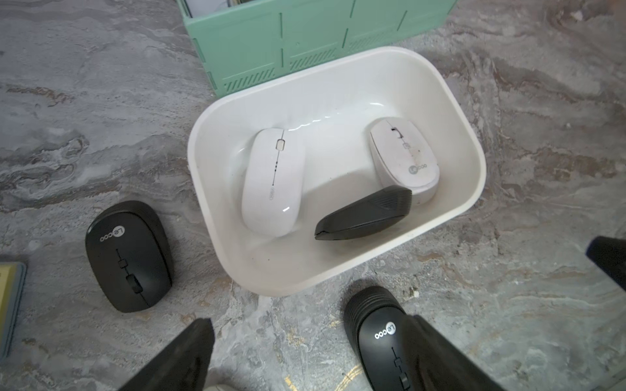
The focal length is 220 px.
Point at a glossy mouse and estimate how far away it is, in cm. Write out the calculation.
Location: (272, 183)
Endpoints: (265, 234), (282, 128)
Size in the image = √((282 − 265)² + (234 − 128)²) = 107 px
Physical size ≈ 10.6 cm
Depth = focal length × physical size ÷ size in the image = 220 × 10.6 ÷ 107 = 21.8 cm
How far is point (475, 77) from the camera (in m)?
0.30
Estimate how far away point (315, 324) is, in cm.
21.8
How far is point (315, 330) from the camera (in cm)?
21.7
